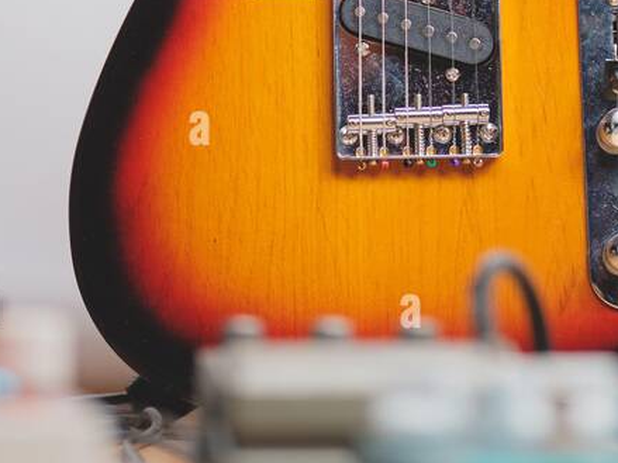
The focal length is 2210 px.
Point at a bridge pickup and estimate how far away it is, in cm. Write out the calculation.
Pixel: (414, 26)
Edge pixels: (338, 3), (493, 49)
Apparent span = sqrt((493 - 338)^2 + (49 - 3)^2) = 162 px
Actual span ≈ 7.4 cm
Depth = focal length * actual span / apparent span = 2210 * 7.4 / 162 = 101.0 cm
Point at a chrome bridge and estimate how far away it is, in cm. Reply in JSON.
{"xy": [417, 69], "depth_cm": 100.6}
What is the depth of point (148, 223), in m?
0.990
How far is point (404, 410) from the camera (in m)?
0.678
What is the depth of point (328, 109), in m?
1.005
